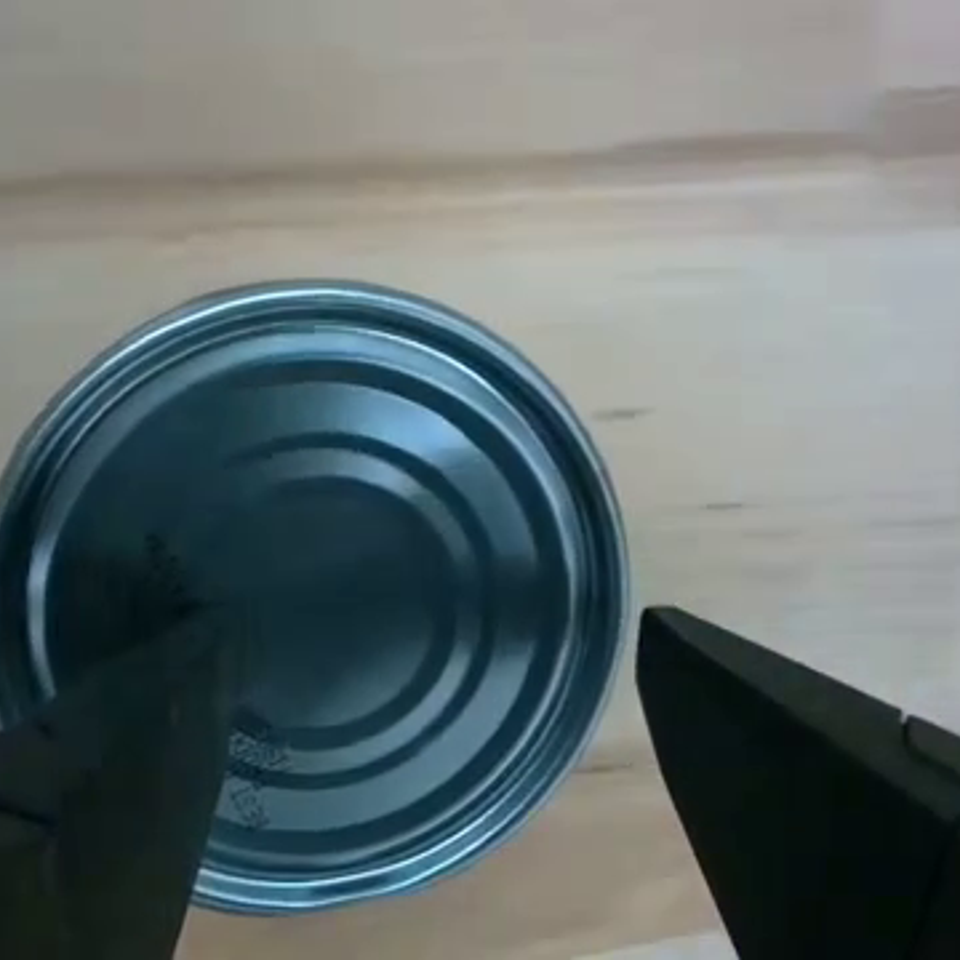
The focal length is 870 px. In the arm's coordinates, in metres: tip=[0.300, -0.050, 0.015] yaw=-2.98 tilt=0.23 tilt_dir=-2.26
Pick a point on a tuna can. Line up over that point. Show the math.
Tuna can: at (300, 585)
Where the gripper would land: (418, 600)
Gap right in the picture ≈ -0.017 m
Gap up in the picture ≈ 0.003 m
Picture right, in the arm's axes = (cos(yaw), sin(yaw)) = (cos(-2.98), sin(-2.98)) = (-0.987, -0.161)
Picture up, in the arm's axes = (-sin(yaw), cos(yaw)) = (0.161, -0.987)
Move = gap right × picture right + gap up × picture up = -0.017 × (-0.987, -0.161) + 0.003 × (0.161, -0.987) = (0.017, 0.000) m
Goal = tip + move = (0.300, -0.050) + (0.017, 0.000) = (0.317, -0.050) m
Distance to move = √(0.017² + 0.000²) = 0.017 m
Lined up already (within 0.02 m)? 0.017 < 0.02, so yes
